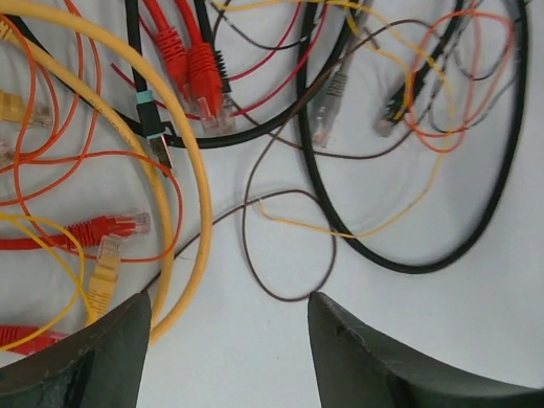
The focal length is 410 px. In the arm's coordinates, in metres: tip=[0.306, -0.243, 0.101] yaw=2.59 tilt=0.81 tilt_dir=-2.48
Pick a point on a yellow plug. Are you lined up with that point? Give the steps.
Yellow plug: pixel (105, 276)
Spot straight below the gripper: (174, 265)
Offset right in the picture ≈ -0.039 m
Offset up in the picture ≈ -0.001 m
Picture right, in the arm's axes = (cos(yaw), sin(yaw)) = (cos(2.59), sin(2.59)) = (-0.852, 0.524)
Picture up, in the arm's axes = (-sin(yaw), cos(yaw)) = (-0.524, -0.852)
Move = offset right · picture right + offset up · picture up = -0.039 · (-0.852, 0.524) + (-0.001) · (-0.524, -0.852) = (0.034, -0.020) m
New position = tip + move = (0.306, -0.243) + (0.034, -0.020) = (0.340, -0.263) m
Distance to move = √(0.034² + (-0.020)²) = 0.039 m
Lined up (within 0.02 m)? 0.039 ≥ 0.02, so no
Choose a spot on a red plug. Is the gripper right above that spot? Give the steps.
Red plug: pixel (170, 42)
Spot straight below the gripper: (174, 265)
Offset right in the picture ≈ -0.003 m
Offset up in the picture ≈ 0.116 m
Picture right, in the arm's axes = (cos(yaw), sin(yaw)) = (cos(2.59), sin(2.59)) = (-0.852, 0.524)
Picture up, in the arm's axes = (-sin(yaw), cos(yaw)) = (-0.524, -0.852)
Move = offset right · picture right + offset up · picture up = -0.003 · (-0.852, 0.524) + 0.116 · (-0.524, -0.852) = (-0.058, -0.100) m
New position = tip + move = (0.306, -0.243) + (-0.058, -0.100) = (0.248, -0.343) m
Distance to move = √((-0.058)² + (-0.100)²) = 0.116 m
Lined up (within 0.02 m)? 0.116 ≥ 0.02, so no
